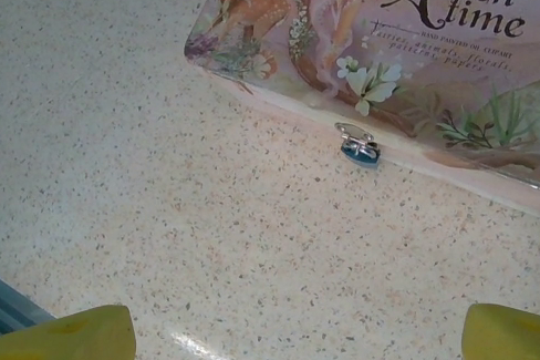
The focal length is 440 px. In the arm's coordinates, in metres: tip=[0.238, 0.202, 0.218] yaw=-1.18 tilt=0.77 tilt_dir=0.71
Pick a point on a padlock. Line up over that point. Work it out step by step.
Padlock: at (361, 151)
Going straight down, the gripper lands at: (390, 295)
Offset right in the image ≈ -0.006 m
Offset up in the image ≈ 0.085 m
Image right, in the arm's axes = (cos(yaw), sin(yaw)) = (cos(-1.18), sin(-1.18)) = (0.381, -0.925)
Image up, in the arm's axes = (-sin(yaw), cos(yaw)) = (0.925, 0.381)
Move = offset right · image right + offset up · image up = -0.006 · (0.381, -0.925) + 0.085 · (0.925, 0.381) = (0.076, 0.038) m
Target = tip + move = (0.238, 0.202) + (0.076, 0.038) = (0.314, 0.240) m
Length of the move = √(0.076² + 0.038²) = 0.085 m
Lined up before moving (within 0.02 m)? 0.085 ≥ 0.02, so no
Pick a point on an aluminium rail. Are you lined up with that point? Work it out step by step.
Aluminium rail: at (1, 299)
Going straight down, the gripper lands at: (390, 295)
Offset right in the image ≈ -0.342 m
Offset up in the image ≈ -0.004 m
Image right, in the arm's axes = (cos(yaw), sin(yaw)) = (cos(-1.18), sin(-1.18)) = (0.381, -0.925)
Image up, in the arm's axes = (-sin(yaw), cos(yaw)) = (0.925, 0.381)
Move = offset right · image right + offset up · image up = -0.342 · (0.381, -0.925) + (-0.004) · (0.925, 0.381) = (-0.134, 0.315) m
Target = tip + move = (0.238, 0.202) + (-0.134, 0.315) = (0.104, 0.517) m
Length of the move = √((-0.134)² + 0.315²) = 0.342 m
Lined up (within 0.02 m)? 0.342 ≥ 0.02, so no
